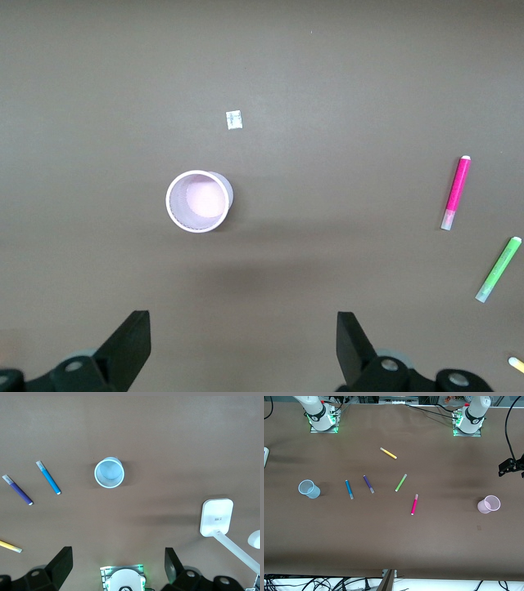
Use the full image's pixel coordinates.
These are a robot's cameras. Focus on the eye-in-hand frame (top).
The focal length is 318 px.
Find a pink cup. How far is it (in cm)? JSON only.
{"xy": [199, 202], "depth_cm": 51.8}
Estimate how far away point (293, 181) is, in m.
0.539
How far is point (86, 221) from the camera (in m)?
0.543
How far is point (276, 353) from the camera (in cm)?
58.2
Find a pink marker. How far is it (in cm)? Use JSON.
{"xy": [456, 193], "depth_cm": 53.1}
